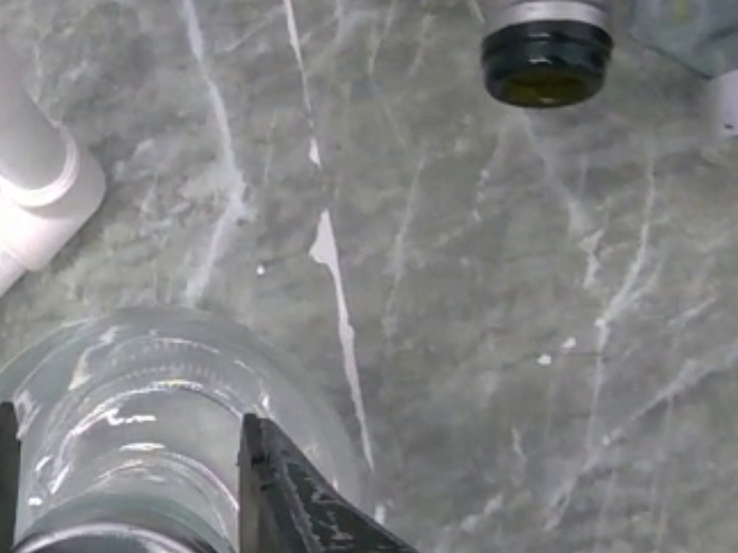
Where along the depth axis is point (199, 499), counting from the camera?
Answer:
5.2 inches.
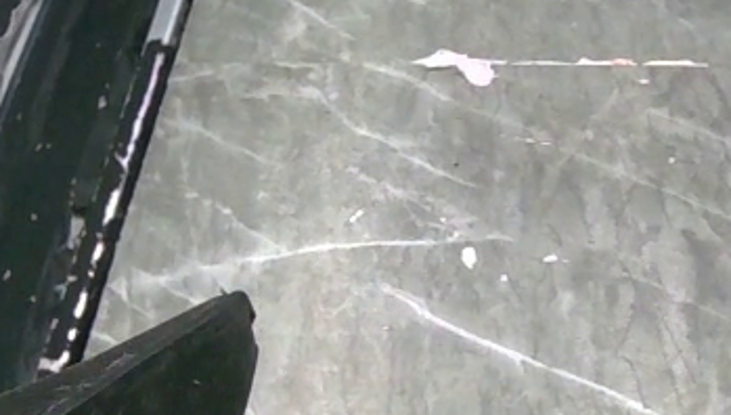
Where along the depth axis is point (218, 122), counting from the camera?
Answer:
14.9 inches.
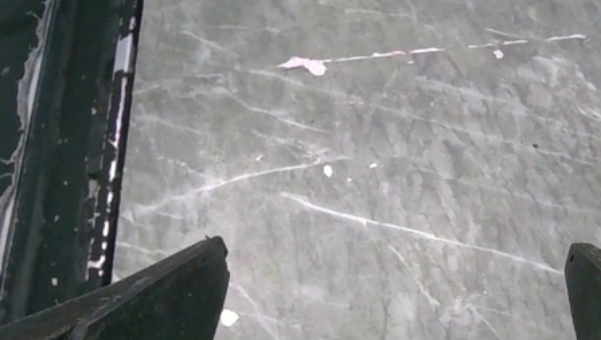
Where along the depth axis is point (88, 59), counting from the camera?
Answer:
17.8 inches.
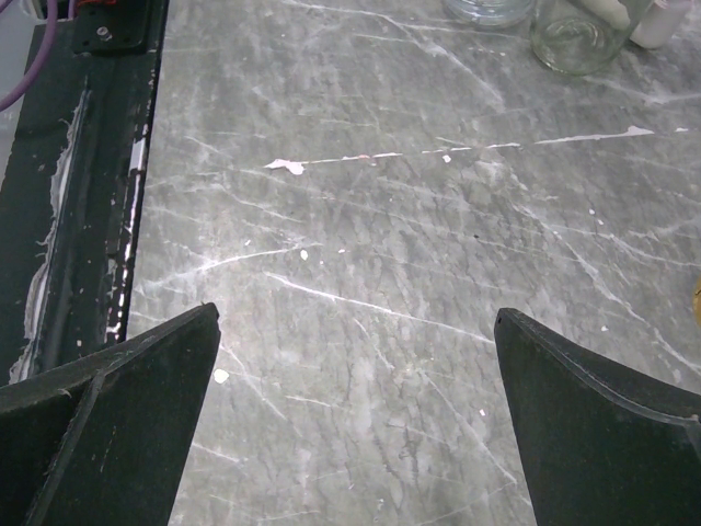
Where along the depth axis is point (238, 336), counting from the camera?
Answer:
13.7 inches.
